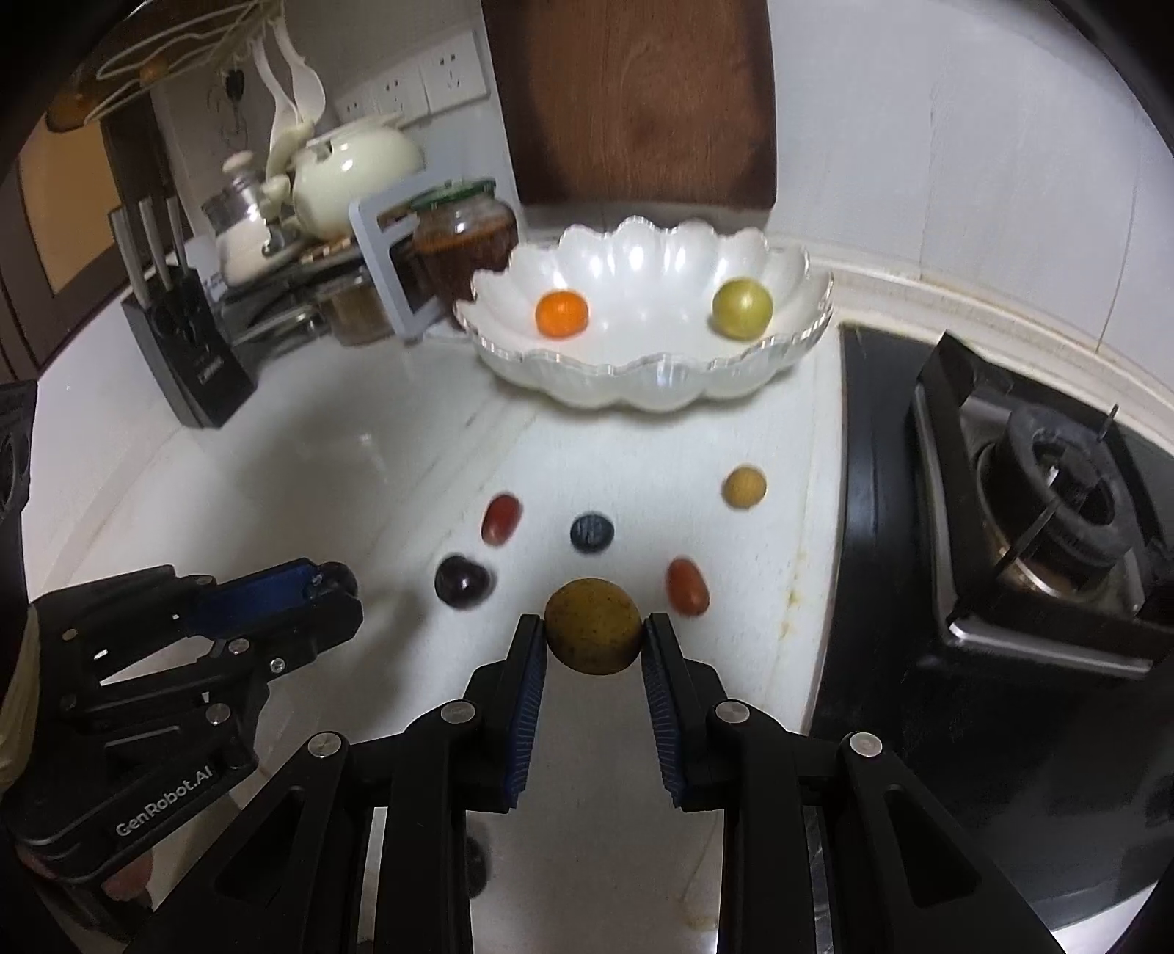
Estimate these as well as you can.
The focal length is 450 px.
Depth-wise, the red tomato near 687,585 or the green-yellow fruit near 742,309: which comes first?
It's the red tomato.
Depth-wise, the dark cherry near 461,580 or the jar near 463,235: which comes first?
It's the dark cherry.
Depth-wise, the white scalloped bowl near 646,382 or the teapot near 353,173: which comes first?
It's the white scalloped bowl.
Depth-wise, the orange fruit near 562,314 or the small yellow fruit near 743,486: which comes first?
It's the small yellow fruit.
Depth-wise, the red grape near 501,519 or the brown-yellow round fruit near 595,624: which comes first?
It's the brown-yellow round fruit.
